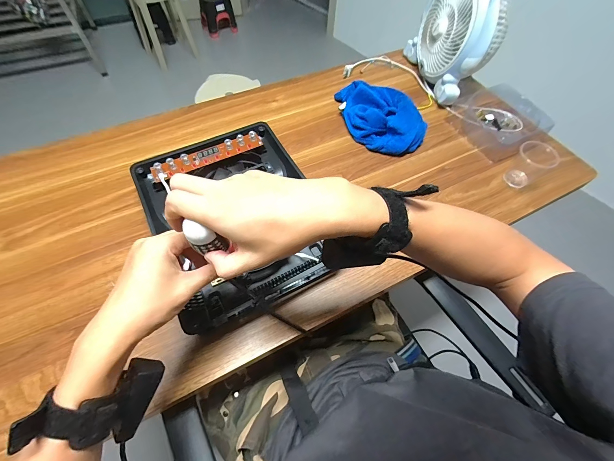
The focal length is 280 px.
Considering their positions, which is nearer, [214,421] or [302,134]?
[214,421]

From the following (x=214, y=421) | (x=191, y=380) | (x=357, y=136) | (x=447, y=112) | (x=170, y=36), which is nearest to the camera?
(x=191, y=380)

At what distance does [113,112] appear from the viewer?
216.8 centimetres

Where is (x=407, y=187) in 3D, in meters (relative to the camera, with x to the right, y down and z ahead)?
(0.204, -0.087, 0.572)

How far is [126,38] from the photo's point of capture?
2095 millimetres

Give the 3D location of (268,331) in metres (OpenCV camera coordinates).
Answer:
(-0.059, 0.153, 0.427)

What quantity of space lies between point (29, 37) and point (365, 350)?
2637mm

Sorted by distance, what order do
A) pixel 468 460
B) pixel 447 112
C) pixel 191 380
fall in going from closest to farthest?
pixel 468 460
pixel 191 380
pixel 447 112

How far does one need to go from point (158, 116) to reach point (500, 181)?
773 millimetres

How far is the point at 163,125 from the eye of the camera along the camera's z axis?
2.122ft

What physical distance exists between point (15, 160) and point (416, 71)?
0.966 meters

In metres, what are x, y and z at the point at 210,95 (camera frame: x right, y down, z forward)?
(-0.417, -0.582, 1.221)

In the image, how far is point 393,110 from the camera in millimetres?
623

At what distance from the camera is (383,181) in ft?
1.911

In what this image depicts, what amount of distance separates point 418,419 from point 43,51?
2762 mm

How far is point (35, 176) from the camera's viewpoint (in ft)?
1.816

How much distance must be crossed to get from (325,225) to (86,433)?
0.250 m

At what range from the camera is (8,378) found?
0.385m

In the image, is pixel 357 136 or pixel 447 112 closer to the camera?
pixel 357 136

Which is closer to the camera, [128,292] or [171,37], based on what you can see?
[128,292]

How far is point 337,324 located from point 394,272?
177mm

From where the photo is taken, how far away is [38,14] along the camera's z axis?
65.66 inches

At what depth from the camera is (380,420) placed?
1.170ft
